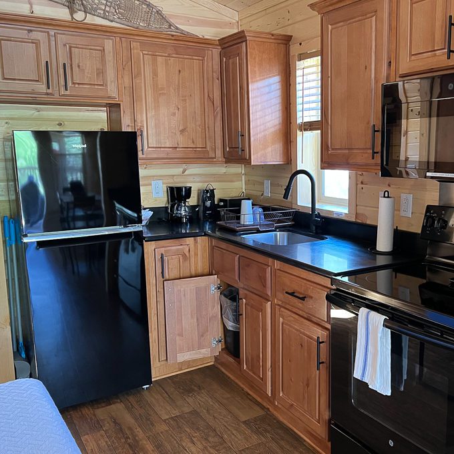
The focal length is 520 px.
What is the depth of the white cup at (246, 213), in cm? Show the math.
Opposite edges: (245, 199), (246, 224)
Physical size ≈ 16.8 cm
Size in pixels = √((246 − 245)² + (224 − 199)²) = 25 px
Distance from the camera = focal length × physical size ÷ size in pixels = 520 × 16.8 ÷ 25 = 349.4 cm
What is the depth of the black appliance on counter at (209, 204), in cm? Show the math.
Opposite edges: (208, 183), (208, 221)
Physical size ≈ 27.5 cm
Size in pixels = 221 − 183 = 38 px
Distance from the camera = focal length × physical size ÷ size in pixels = 520 × 27.5 ÷ 38 = 376.3 cm
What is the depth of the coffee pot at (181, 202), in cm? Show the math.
Opposite edges: (179, 186), (179, 222)
Physical size ≈ 25.6 cm
Size in pixels = 222 − 186 = 36 px
Distance from the camera = focal length × physical size ÷ size in pixels = 520 × 25.6 ÷ 36 = 369.8 cm
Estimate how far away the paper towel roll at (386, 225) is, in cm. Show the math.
Opposite edges: (387, 190), (384, 253)
Physical size ≈ 30.6 cm
Size in pixels = √((387 − 384)² + (253 − 190)²) = 63 px
Distance from the camera = focal length × physical size ÷ size in pixels = 520 × 30.6 ÷ 63 = 252.6 cm
